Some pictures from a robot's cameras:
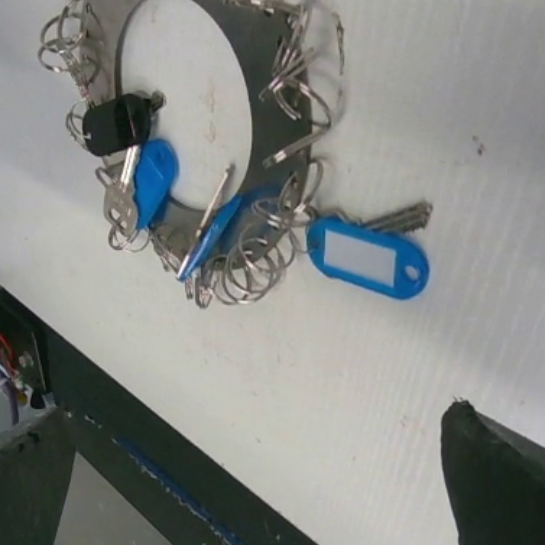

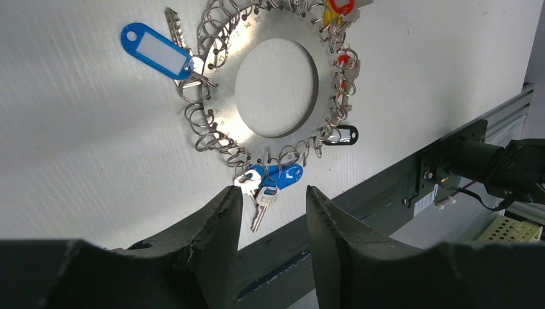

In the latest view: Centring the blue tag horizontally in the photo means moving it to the right.
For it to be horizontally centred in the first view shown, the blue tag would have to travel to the left.
